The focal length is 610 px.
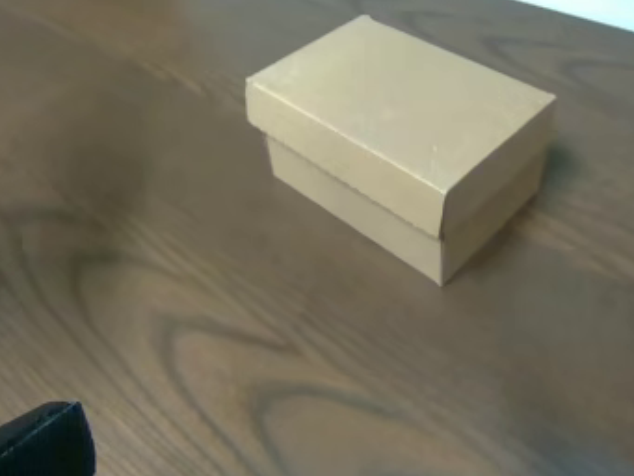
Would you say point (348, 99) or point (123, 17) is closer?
point (348, 99)

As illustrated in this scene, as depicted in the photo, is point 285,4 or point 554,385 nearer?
point 554,385

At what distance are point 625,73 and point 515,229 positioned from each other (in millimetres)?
262

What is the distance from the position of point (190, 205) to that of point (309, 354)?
188 mm

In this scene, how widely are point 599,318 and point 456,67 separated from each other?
216 millimetres

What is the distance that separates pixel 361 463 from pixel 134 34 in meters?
0.595

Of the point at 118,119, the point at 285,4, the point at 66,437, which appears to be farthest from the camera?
the point at 285,4

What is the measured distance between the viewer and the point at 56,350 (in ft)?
1.485

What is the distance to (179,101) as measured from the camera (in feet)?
2.108

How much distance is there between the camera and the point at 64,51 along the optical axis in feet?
2.418

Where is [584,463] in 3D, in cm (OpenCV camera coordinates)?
(16.0, 13.5, 34.9)

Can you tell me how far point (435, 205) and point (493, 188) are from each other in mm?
60

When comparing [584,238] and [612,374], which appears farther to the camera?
[584,238]

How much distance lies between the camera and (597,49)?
2.069 feet

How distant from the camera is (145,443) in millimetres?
395

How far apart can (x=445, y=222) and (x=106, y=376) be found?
0.837 ft

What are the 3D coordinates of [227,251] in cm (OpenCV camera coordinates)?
(-7.0, 1.1, 49.6)

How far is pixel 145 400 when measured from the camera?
416 millimetres

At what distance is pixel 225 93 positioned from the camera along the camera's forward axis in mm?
644

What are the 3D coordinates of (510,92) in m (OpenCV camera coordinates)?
(0.143, -0.108, 0.431)

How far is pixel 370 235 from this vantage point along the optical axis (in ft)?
1.577

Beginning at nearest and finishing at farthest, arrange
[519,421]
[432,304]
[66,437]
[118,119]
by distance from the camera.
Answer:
[66,437] → [519,421] → [432,304] → [118,119]

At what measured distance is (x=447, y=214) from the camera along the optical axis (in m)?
0.383
